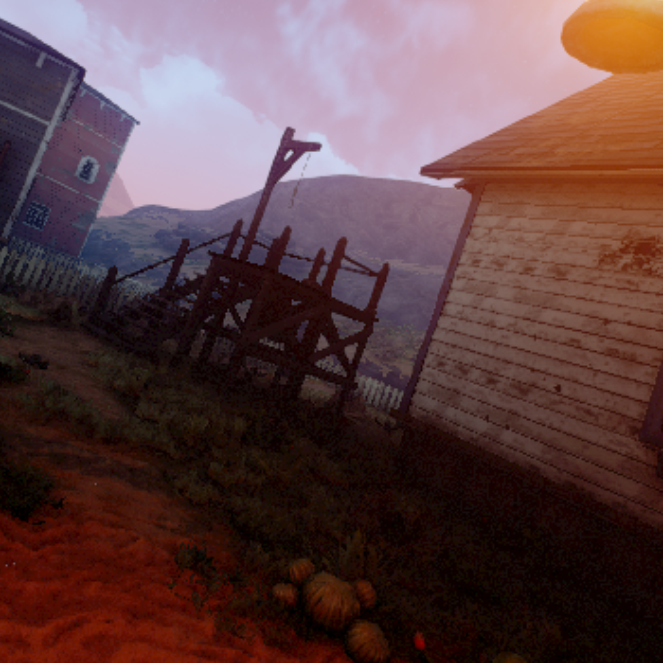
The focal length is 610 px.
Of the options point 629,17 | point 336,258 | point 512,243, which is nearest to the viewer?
point 629,17

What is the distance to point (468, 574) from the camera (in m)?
5.99

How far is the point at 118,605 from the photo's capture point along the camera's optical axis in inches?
122

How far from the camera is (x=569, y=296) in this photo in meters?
8.44

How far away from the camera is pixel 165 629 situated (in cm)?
309

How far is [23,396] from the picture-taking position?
5635 millimetres

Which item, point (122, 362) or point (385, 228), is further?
point (385, 228)

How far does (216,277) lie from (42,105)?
993 cm

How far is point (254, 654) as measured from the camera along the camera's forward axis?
127 inches

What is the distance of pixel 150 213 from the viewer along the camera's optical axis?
73.4 metres

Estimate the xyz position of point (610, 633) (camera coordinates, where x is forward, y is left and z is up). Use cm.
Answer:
(616, -247, -266)

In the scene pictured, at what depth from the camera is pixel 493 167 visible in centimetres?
923

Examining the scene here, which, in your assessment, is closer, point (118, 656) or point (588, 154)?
point (118, 656)

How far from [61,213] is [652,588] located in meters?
37.5

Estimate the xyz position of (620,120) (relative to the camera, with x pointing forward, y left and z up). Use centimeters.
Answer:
(971, -451, 339)

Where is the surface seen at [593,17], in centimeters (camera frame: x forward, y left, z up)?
(119, -51, 63)

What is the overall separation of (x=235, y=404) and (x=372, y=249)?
61.8 metres

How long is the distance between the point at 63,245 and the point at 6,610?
39014mm

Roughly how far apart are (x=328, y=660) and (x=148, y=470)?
2.45 m

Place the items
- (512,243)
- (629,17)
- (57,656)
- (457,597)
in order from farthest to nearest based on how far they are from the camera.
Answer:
(512,243)
(457,597)
(57,656)
(629,17)

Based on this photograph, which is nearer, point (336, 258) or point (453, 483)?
point (453, 483)

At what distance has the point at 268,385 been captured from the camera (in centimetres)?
1537

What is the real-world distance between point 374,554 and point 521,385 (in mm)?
5014
